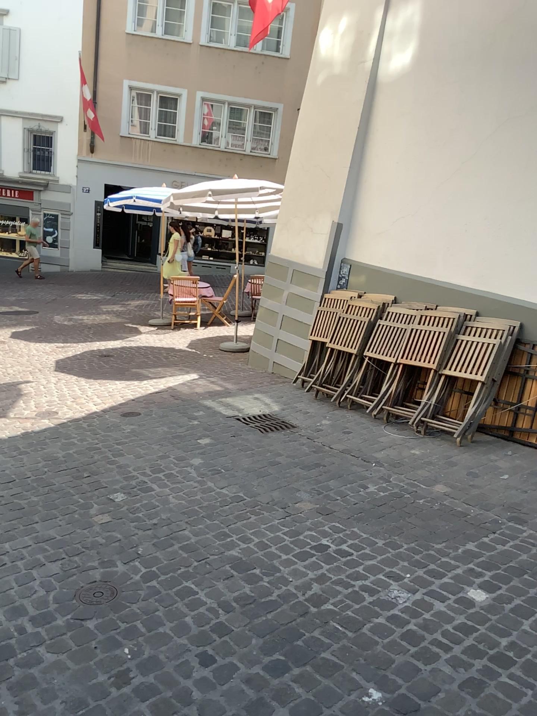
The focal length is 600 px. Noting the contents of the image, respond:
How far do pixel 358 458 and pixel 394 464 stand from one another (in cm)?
26

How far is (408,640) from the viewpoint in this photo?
226 cm

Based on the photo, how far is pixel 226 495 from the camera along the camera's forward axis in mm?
3582

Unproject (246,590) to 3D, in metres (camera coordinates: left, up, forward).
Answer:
(0.10, -1.02, 2.60)

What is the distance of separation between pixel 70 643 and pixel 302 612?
0.91 meters

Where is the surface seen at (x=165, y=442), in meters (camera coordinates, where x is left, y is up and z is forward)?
(0.79, -0.65, 4.48)

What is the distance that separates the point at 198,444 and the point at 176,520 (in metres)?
1.22

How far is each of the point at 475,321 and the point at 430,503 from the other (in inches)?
77.2

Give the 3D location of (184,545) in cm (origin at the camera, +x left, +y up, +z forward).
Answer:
(42, -95, 297)

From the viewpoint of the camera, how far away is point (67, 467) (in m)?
3.94

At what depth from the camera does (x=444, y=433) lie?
483 centimetres

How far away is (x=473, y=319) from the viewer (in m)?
4.97

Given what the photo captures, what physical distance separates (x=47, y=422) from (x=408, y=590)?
10.9 ft

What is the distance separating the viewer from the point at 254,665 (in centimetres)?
214

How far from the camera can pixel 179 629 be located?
2.34 meters

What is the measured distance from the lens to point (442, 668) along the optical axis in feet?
6.94

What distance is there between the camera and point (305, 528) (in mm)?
3176

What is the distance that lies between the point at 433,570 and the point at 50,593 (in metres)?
1.72
